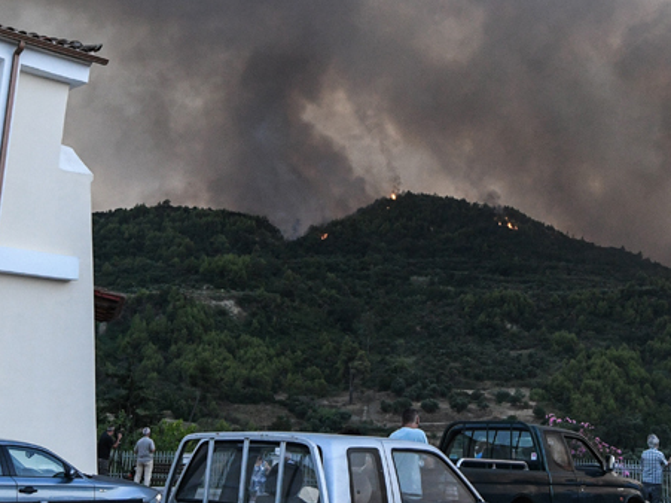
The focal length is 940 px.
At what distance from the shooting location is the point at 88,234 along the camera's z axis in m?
17.4

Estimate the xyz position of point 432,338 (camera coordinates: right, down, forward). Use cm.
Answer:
(656, 581, 6283)

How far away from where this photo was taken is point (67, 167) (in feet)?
56.2

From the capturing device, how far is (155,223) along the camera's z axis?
70391mm

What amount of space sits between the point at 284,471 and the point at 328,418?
127 ft

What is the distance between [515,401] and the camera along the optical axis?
4730cm

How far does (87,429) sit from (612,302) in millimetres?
54353

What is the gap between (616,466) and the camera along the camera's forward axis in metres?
18.5

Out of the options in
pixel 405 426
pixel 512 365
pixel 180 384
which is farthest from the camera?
pixel 512 365

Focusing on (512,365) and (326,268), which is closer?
(512,365)

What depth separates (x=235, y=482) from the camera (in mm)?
6669

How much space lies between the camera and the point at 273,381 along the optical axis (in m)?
50.3

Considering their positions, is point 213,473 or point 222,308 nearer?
point 213,473

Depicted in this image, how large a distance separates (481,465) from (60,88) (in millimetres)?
9693

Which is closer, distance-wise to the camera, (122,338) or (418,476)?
(418,476)

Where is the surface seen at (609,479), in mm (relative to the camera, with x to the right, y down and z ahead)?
(3913, 3274, 13150)

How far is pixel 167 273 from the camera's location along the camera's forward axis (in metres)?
65.1

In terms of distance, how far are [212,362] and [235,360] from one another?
78.0 inches

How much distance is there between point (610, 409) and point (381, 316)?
2362 centimetres

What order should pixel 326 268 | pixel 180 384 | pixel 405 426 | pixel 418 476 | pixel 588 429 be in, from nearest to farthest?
pixel 418 476 → pixel 405 426 → pixel 588 429 → pixel 180 384 → pixel 326 268

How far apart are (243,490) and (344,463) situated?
2.70ft

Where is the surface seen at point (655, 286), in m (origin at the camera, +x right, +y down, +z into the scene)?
(24.69, 2.77, 70.22)

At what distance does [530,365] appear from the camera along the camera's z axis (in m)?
55.3
